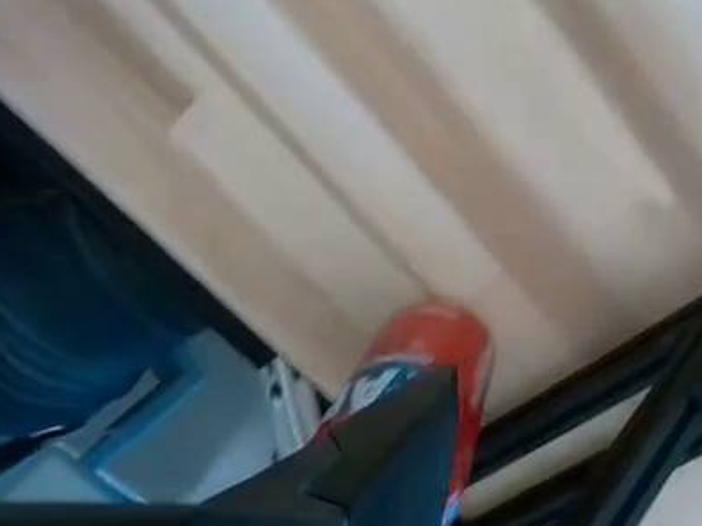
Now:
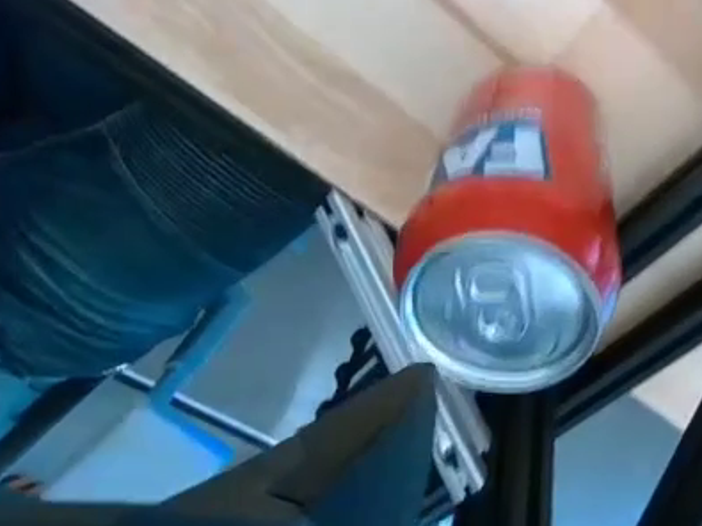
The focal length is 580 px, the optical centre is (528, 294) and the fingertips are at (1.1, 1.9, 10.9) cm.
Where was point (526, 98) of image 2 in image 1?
[428, 344]
